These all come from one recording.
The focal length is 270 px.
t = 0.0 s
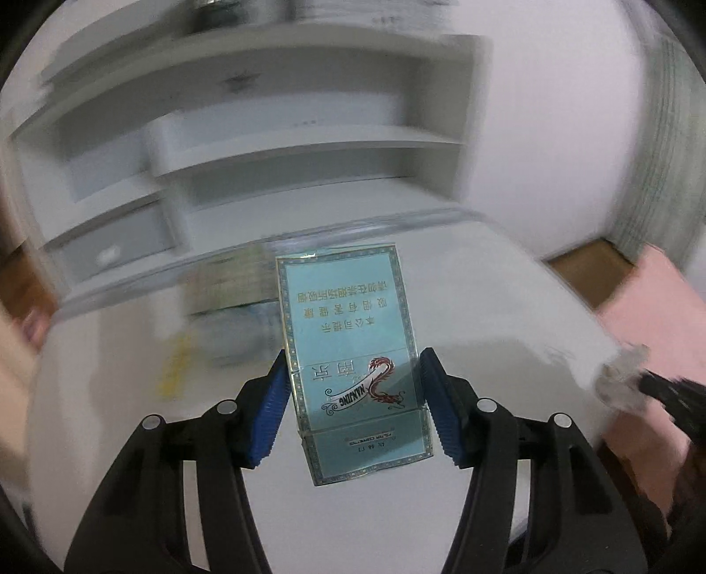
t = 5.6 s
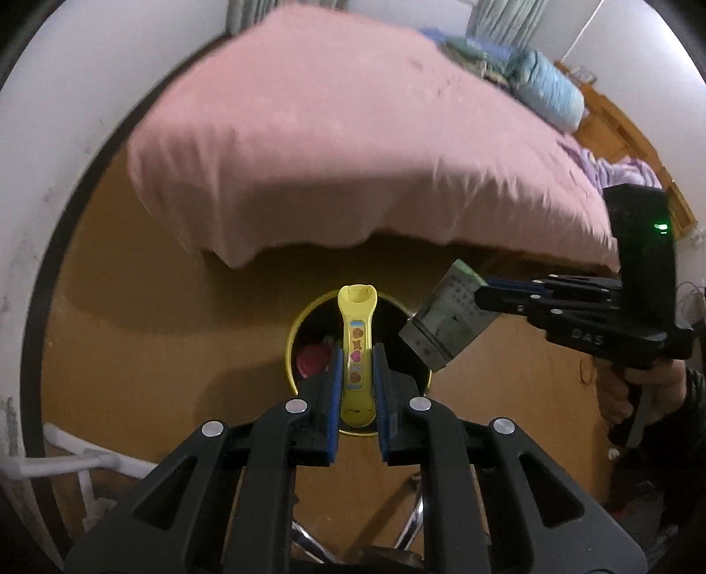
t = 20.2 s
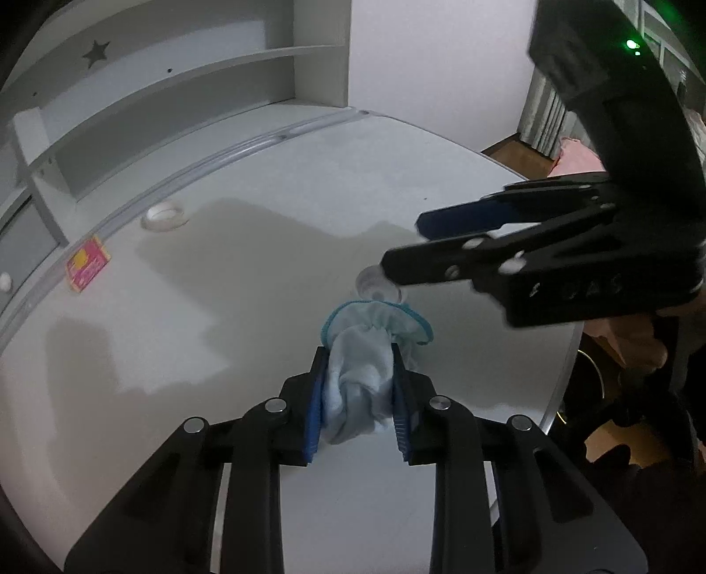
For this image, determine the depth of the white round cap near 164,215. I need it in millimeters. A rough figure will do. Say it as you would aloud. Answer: two hundred ten millimetres
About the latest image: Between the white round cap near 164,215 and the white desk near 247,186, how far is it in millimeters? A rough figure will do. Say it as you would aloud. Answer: eighty-nine millimetres
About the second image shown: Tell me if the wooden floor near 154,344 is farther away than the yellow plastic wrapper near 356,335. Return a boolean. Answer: true
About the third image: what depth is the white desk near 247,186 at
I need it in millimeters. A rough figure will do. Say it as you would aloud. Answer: two hundred thirty-six millimetres
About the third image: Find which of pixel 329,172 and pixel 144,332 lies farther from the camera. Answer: pixel 329,172
